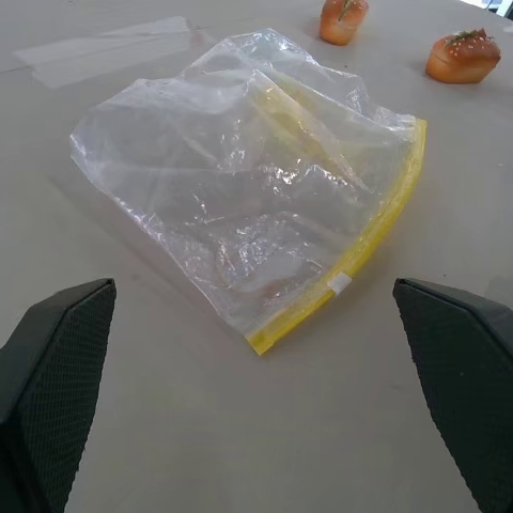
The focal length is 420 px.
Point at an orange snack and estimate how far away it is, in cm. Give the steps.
Location: (464, 58)
Opposite edges: (430, 56), (499, 56)
Size in the image = 499 - 430 = 69 px
Real size ≈ 6.6 cm
Depth = focal length · real size / size in the image = 420 · 6.6 / 69 = 40.2 cm
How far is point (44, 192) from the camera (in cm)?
20.8
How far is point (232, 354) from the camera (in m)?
0.17
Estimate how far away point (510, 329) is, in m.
0.07
